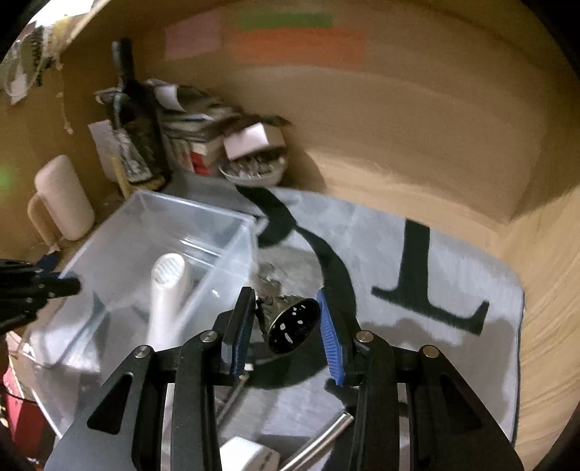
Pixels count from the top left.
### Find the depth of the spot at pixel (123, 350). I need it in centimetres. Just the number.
16.3

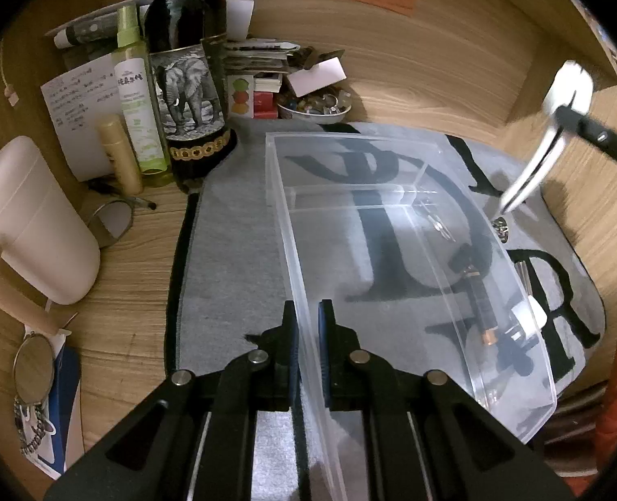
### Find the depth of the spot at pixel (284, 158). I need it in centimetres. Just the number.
19.1

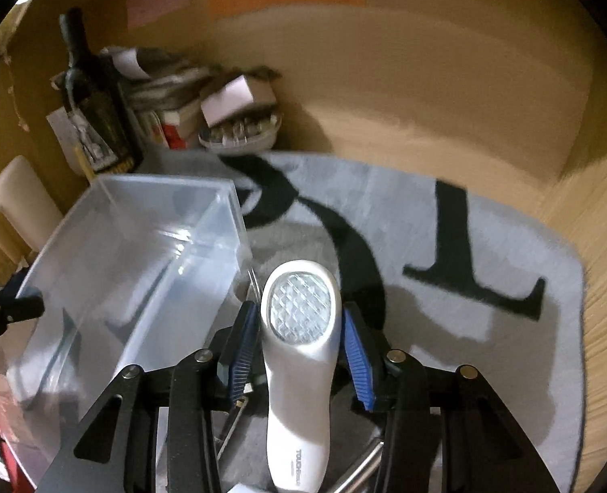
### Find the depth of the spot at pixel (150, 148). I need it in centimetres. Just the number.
27.2

